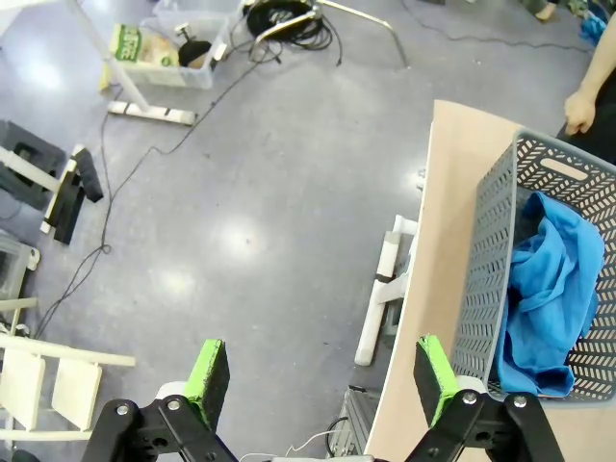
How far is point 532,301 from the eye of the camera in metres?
0.302

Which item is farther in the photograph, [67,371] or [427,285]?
[67,371]

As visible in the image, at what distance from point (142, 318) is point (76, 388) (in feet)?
1.372

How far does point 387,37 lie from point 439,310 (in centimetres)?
158.7

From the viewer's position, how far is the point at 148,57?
1455 mm

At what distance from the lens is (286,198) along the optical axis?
136.4 cm

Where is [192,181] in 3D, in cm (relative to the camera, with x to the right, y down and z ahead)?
(-48.8, -22.1, 140.1)

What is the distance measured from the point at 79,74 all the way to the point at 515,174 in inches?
87.78

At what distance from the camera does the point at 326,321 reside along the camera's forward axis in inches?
49.63

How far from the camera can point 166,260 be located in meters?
1.335

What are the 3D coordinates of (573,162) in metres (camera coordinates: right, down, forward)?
(0.339, -0.092, 0.350)

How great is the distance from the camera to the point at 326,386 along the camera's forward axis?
3.967 feet

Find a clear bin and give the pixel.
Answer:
(169, 58)

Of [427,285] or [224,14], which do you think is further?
[224,14]

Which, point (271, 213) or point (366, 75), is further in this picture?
point (366, 75)

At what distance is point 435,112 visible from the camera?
0.481 metres

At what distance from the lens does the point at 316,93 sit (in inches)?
57.89

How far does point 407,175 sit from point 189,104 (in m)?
1.033
